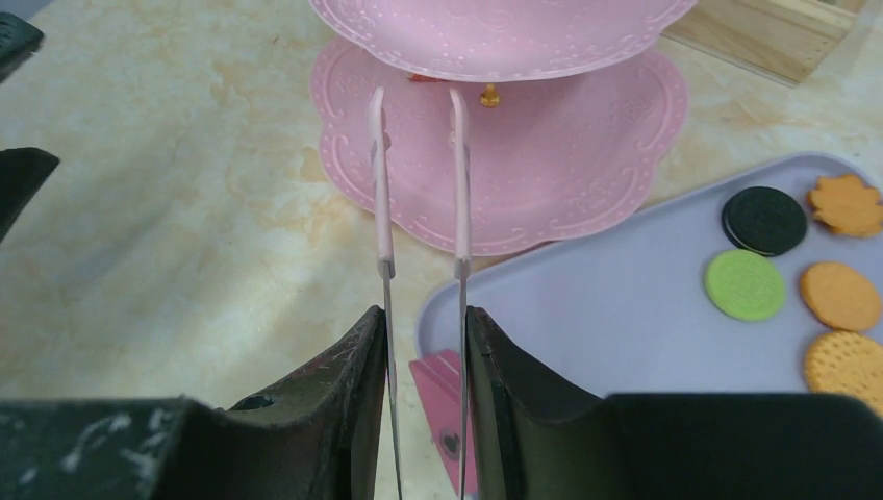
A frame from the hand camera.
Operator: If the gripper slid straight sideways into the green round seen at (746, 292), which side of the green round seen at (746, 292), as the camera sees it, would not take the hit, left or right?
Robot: right
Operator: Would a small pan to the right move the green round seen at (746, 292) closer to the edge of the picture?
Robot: no
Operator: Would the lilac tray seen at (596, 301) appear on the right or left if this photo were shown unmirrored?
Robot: right
